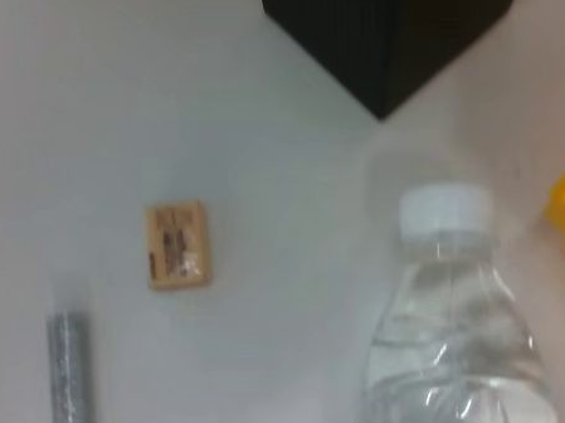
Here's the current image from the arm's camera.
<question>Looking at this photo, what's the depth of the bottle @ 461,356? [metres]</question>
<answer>around 0.223 metres</answer>
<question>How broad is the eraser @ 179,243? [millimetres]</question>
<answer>around 23 millimetres</answer>
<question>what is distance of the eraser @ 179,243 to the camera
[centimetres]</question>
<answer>around 28.3 centimetres</answer>
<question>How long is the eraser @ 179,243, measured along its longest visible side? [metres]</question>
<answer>around 0.032 metres</answer>
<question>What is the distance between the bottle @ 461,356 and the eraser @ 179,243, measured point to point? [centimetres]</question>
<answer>around 11.3 centimetres</answer>
